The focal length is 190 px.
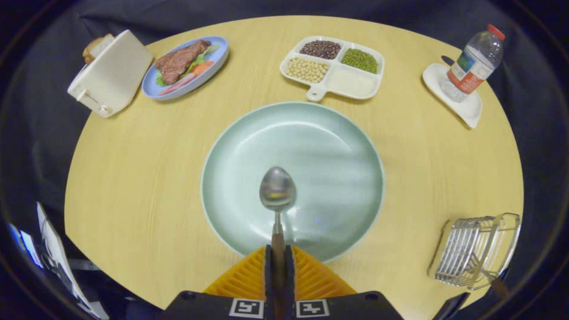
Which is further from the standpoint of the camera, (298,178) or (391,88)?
(391,88)

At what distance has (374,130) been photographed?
0.802ft

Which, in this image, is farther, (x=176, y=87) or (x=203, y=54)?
(x=203, y=54)

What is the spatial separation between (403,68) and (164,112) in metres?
0.471

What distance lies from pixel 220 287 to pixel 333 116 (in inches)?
9.15

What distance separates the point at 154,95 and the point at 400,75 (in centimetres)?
47.6

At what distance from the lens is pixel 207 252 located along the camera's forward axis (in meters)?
0.202

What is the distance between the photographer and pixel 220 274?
0.620 ft

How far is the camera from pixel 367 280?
16.8 cm

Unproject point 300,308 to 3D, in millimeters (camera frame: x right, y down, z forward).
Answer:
(6, 72, 58)

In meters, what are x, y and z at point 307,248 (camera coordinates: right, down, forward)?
(0.025, 0.110, 0.189)

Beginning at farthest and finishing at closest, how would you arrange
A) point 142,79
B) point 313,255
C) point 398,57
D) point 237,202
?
point 142,79 > point 398,57 > point 237,202 > point 313,255

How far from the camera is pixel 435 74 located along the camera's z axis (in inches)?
10.36

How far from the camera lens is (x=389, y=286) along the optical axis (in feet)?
0.522

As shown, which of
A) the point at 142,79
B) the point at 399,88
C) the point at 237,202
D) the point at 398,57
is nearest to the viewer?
the point at 237,202

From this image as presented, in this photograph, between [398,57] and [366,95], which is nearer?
[366,95]

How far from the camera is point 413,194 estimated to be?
204 mm

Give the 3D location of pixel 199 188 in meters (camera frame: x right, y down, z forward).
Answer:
(-0.113, 0.043, 0.236)

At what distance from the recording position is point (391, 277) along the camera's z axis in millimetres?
165

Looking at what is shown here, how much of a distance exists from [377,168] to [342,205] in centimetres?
6.4

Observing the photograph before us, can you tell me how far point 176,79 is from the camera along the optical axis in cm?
31.1

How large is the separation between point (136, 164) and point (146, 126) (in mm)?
84

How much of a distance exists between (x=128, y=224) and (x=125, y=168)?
0.384 feet
